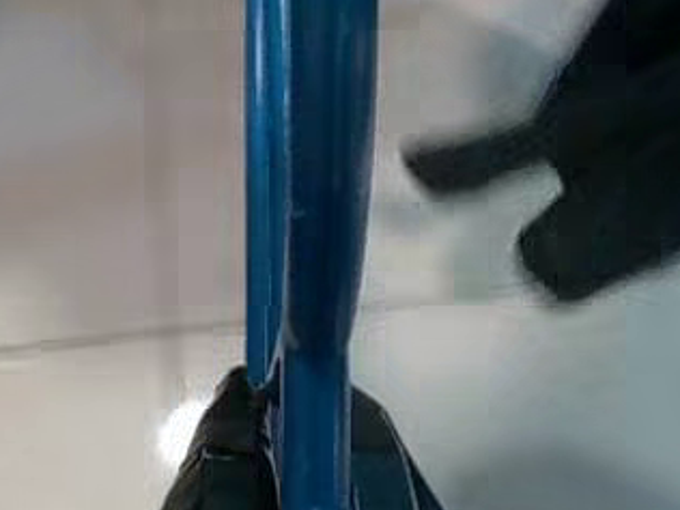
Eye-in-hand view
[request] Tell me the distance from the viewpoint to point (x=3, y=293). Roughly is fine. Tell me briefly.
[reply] The camera sees point (x=3, y=293) at a depth of 84 cm.
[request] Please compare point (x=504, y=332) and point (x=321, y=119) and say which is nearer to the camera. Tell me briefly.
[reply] Between point (x=504, y=332) and point (x=321, y=119), the one closer to the camera is point (x=321, y=119).
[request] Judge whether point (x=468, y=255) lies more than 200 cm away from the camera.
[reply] no
